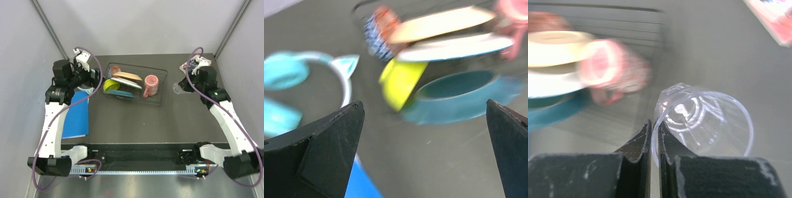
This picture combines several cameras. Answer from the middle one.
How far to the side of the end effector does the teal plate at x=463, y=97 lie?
6 cm to the right

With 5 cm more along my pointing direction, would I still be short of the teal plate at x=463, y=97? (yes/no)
yes

